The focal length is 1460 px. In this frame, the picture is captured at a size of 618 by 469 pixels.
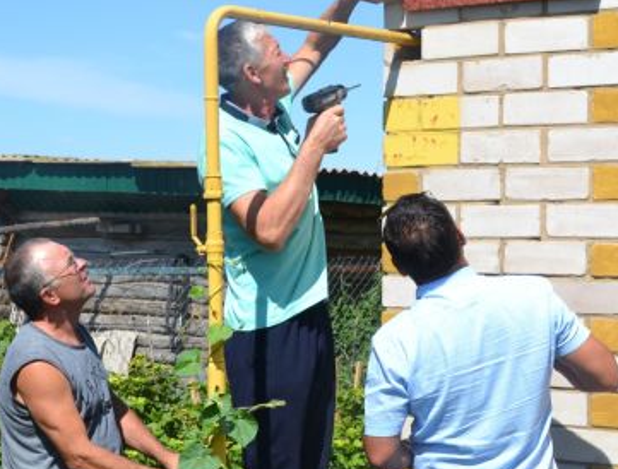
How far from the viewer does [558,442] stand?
14.7 feet

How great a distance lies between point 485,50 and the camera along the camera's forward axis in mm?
4604

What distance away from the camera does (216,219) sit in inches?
164

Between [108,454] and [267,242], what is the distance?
2.57ft

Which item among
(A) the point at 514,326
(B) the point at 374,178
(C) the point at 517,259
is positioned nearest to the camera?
(A) the point at 514,326

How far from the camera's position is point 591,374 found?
400 centimetres

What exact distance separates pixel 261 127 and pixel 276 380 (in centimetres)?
78

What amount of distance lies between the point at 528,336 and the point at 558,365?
0.25m

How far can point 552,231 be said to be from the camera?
4.46 m

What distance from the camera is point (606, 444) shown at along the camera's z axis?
14.3ft

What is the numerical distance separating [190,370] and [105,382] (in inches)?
19.6

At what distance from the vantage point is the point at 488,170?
4597 millimetres

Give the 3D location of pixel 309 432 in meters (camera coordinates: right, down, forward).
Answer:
(0.00, 0.61, 4.54)

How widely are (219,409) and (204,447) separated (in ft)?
0.39

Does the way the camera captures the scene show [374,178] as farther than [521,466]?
Yes

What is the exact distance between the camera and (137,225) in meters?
13.2

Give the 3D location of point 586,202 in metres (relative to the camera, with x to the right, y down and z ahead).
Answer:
(0.83, -0.09, 4.39)

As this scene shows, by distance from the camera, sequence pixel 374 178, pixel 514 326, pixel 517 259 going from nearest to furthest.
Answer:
pixel 514 326 → pixel 517 259 → pixel 374 178

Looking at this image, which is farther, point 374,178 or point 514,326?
point 374,178

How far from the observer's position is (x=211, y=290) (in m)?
4.18

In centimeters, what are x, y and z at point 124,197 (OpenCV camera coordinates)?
(-167, -33, 1320)

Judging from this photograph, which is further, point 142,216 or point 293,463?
point 142,216

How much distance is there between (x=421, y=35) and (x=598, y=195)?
32.4 inches
